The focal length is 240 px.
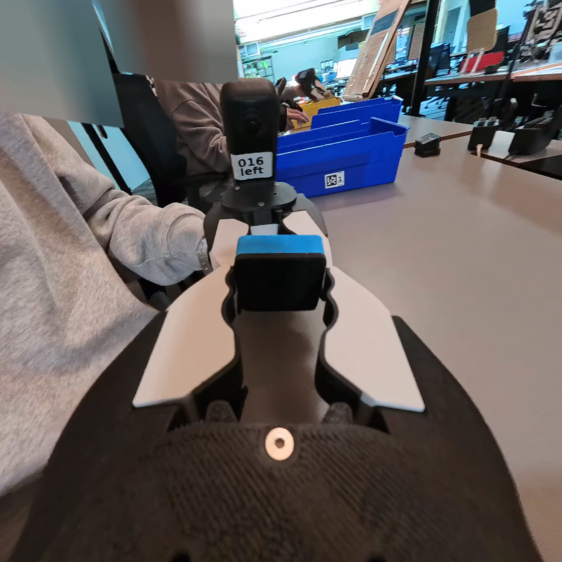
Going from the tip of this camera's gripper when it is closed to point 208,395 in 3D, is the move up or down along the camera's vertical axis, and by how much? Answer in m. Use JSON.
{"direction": "down", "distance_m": 0.039}

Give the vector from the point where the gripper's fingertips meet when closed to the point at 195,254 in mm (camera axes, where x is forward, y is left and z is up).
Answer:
(175, 117, 29)

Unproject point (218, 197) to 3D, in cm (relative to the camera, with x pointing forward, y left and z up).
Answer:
(106.9, 28.3, 38.0)

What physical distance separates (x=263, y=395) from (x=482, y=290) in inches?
9.98

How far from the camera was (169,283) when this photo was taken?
0.369 meters

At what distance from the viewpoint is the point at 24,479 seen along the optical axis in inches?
6.41

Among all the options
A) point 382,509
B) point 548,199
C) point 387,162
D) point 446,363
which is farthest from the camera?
point 387,162

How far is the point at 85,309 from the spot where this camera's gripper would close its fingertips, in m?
0.243

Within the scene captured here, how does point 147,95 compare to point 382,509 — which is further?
point 147,95

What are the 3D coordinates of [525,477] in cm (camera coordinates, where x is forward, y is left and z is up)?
(14.2, -14.7, -11.8)

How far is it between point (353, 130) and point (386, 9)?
87.2cm

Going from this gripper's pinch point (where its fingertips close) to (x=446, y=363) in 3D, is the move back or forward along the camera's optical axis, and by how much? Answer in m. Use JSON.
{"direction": "forward", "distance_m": 0.056}

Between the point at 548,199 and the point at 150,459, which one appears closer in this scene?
the point at 150,459

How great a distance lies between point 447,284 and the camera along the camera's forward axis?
0.882ft

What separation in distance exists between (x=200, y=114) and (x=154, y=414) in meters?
1.156

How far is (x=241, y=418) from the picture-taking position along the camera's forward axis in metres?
0.196

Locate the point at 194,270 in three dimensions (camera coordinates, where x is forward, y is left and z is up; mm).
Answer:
(352, 129, 15)

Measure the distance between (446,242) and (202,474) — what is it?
0.384m

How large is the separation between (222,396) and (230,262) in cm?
10.7

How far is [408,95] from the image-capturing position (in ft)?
11.632

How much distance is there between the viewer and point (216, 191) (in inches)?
42.17

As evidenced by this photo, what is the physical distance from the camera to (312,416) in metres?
0.187

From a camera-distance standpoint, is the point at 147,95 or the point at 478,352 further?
the point at 147,95

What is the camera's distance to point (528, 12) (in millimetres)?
1419

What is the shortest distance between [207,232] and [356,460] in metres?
0.181

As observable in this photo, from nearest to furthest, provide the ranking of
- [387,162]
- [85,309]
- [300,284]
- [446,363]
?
[300,284]
[446,363]
[85,309]
[387,162]

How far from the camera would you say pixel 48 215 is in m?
0.274
